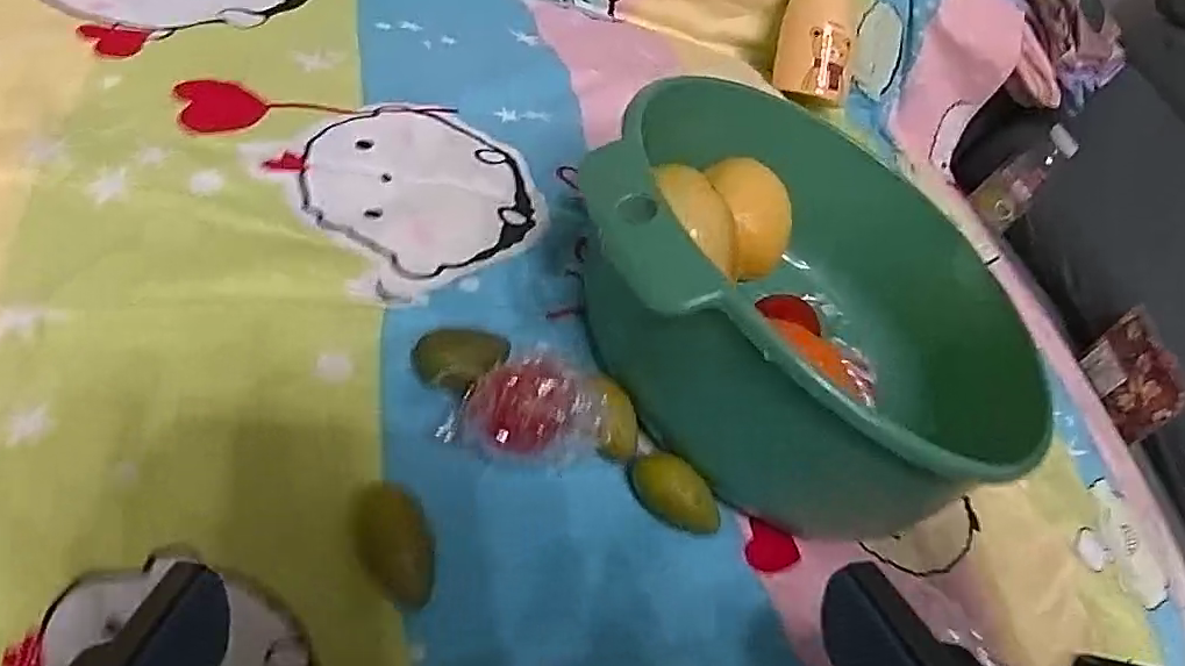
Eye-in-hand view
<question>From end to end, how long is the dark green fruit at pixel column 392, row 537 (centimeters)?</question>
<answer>around 2.9 cm</answer>
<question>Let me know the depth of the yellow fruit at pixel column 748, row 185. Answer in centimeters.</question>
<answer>around 29.4 cm</answer>
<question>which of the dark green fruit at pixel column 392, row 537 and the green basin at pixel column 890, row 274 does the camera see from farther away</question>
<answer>the green basin</answer>
